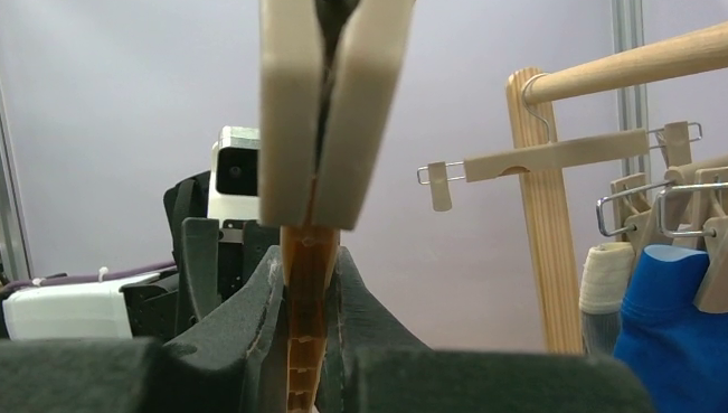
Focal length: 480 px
How much farther point [528, 46] is than point [285, 108] from the camera: 71.5 cm.
Of point [501, 54] and point [541, 249], the lower depth value goes to point [541, 249].
The z-distance from the camera to point [491, 225] is 81.6 cm.
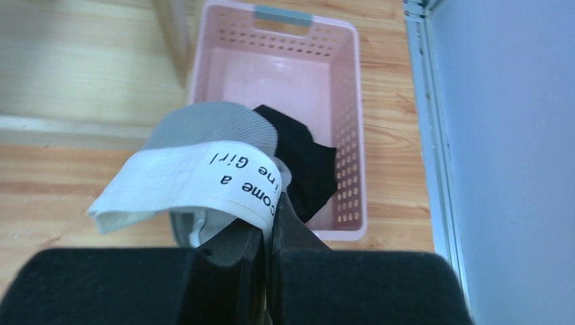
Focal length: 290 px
How much farther point [306, 104] is than point [422, 274] from the camera: 41.8 cm.
The z-distance from the camera to point [510, 294] is 41.2 cm.
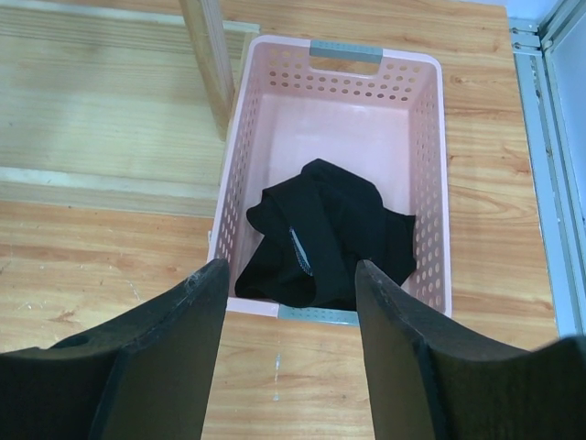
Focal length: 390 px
How much farther point [128, 152] is than point [146, 339] from the camera: 38.1 cm.
The z-distance from the camera to point [404, 230] is 39.4 cm.
